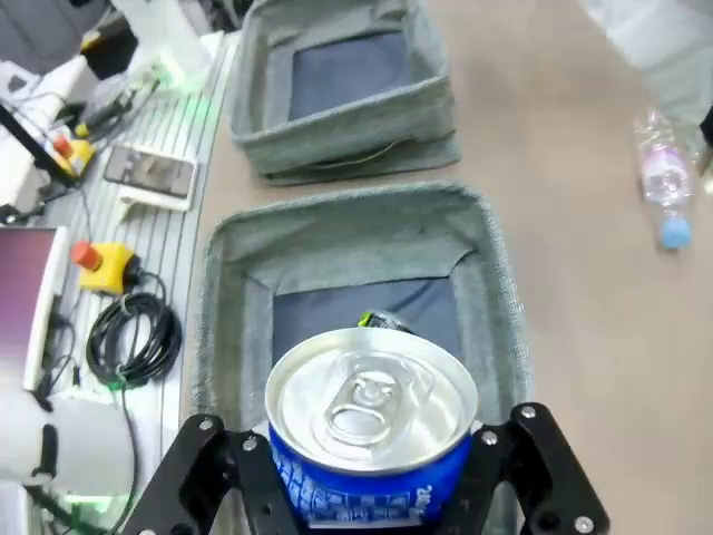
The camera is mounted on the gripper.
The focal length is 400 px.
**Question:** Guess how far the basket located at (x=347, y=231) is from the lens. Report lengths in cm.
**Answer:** 34.4 cm.

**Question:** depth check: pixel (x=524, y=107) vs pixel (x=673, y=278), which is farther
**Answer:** Pixel (x=524, y=107).

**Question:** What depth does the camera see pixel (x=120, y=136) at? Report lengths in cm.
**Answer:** 75.1 cm.

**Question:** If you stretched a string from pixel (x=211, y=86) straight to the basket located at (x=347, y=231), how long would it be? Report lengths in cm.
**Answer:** 63.8 cm.

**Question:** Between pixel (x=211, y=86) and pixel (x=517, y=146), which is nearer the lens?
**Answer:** Pixel (x=517, y=146).

